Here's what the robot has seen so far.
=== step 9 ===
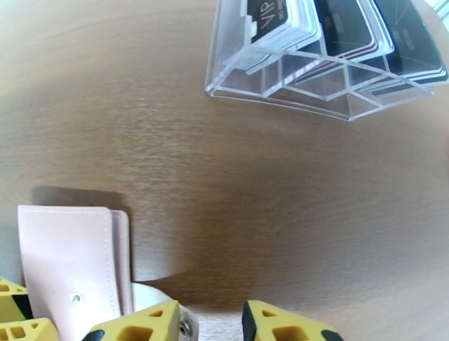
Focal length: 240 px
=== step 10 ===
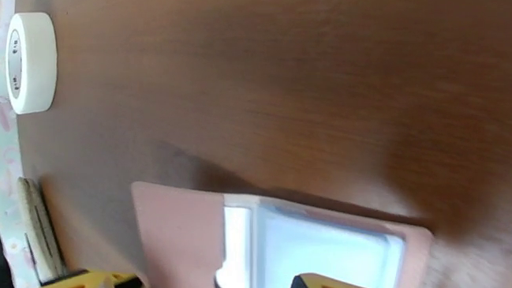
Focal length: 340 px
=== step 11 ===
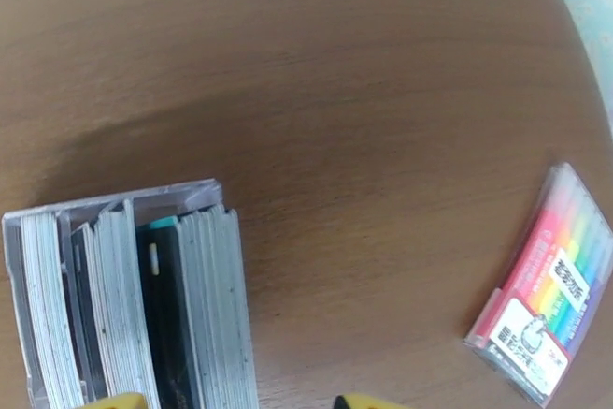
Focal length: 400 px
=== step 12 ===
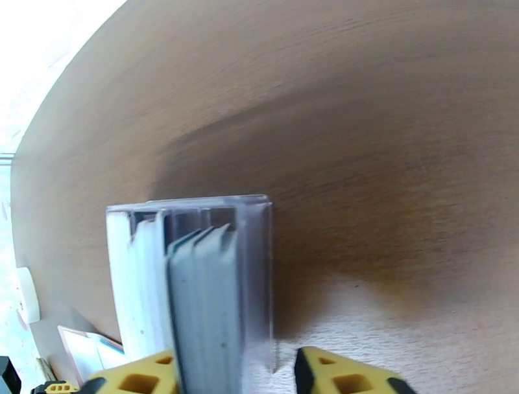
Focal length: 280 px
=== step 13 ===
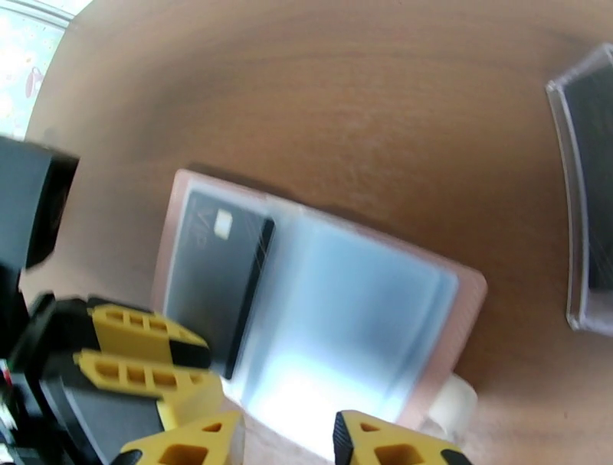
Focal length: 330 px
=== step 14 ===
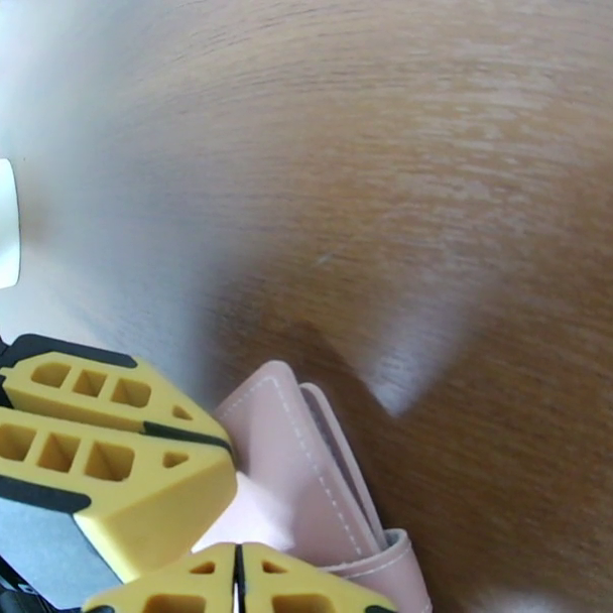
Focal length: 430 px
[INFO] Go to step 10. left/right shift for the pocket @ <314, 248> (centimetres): right 4.0
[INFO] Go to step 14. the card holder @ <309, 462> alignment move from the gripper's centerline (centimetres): right 1.0 and up 2.0
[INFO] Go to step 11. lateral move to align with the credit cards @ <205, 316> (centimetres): left 1.8
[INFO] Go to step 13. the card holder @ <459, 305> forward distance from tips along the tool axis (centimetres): 3.6
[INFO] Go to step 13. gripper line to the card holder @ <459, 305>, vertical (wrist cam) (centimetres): up 1.3
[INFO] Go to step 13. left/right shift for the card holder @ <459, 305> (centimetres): right 6.0
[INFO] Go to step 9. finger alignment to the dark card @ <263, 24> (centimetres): right 1.8 and up 11.1
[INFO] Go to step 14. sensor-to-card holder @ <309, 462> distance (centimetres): 8.8
